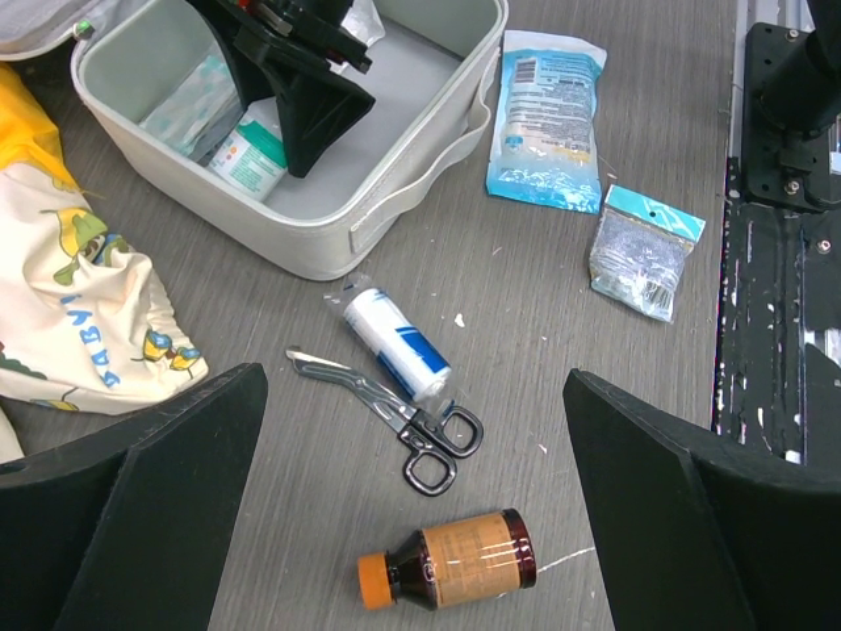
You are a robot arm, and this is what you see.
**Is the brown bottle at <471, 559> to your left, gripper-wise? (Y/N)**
N.

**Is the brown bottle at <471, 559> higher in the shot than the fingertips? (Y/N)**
N.

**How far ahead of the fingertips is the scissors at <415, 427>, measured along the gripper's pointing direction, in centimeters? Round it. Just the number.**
8

